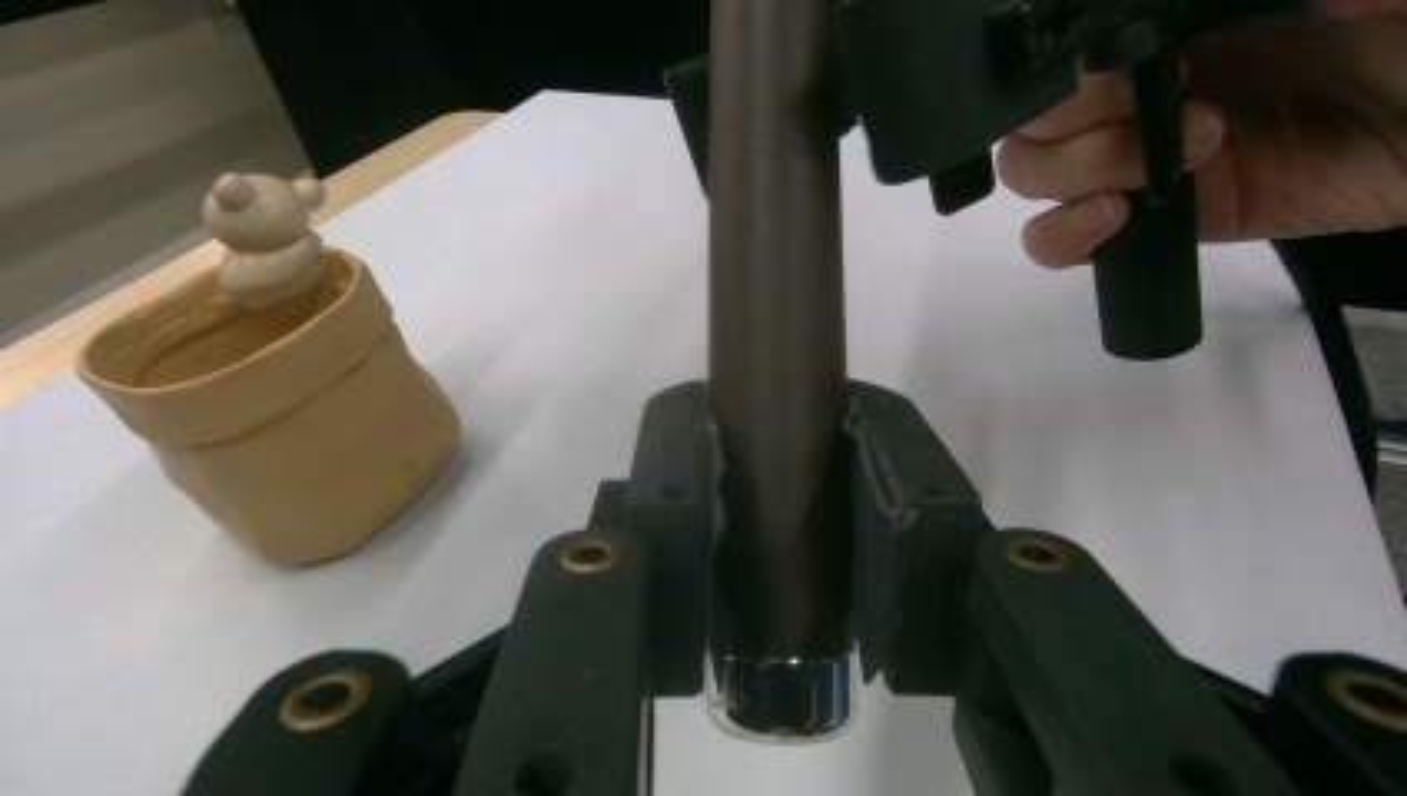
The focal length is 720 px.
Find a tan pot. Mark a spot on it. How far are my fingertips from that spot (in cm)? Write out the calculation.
Where the fingertips would meet: at (766, 446), depth ≈ 11.4 cm
Tan pot: at (290, 412), depth ≈ 19.8 cm
Ahead = object depth - fingertip depth = 19.8 - 11.4 = 8.4 cm
Right of the fingertips ≈ -12.4 cm
Down from the fingertips ≈ -0.4 cm
Straight-line distance = √(ahead² + right² + down²) = √(8.4² + (-12.4)² + (-0.4)²) = 15.0 cm
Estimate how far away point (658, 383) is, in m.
0.29
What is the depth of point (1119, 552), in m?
0.21
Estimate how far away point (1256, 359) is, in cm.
27.4
